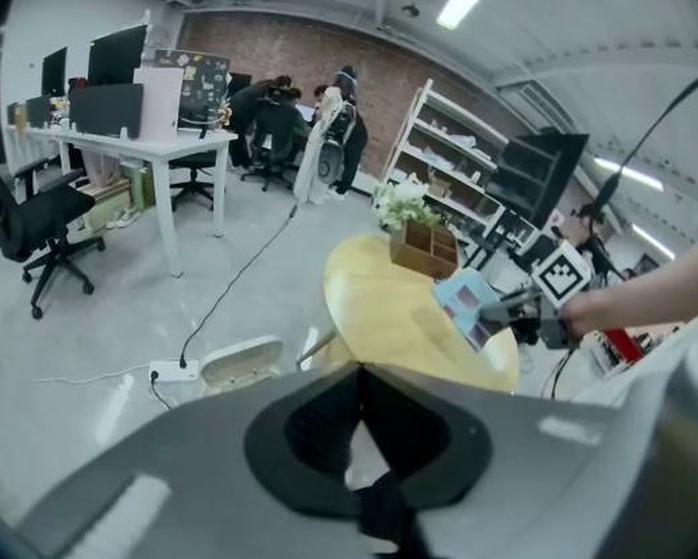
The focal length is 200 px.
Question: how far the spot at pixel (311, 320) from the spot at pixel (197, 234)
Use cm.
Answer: About 111.5 centimeters, straight-line.

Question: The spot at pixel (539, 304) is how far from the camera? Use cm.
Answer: The depth is 25.0 centimeters.

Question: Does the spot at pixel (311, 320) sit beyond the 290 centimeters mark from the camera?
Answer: no

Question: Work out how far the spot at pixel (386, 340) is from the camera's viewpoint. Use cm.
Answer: About 37.8 centimeters from the camera.

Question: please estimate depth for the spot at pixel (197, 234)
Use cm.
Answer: The spot at pixel (197, 234) sits about 134.9 centimeters away.

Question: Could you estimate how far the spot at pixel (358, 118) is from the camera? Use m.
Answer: It's roughly 2.101 meters from the lens.

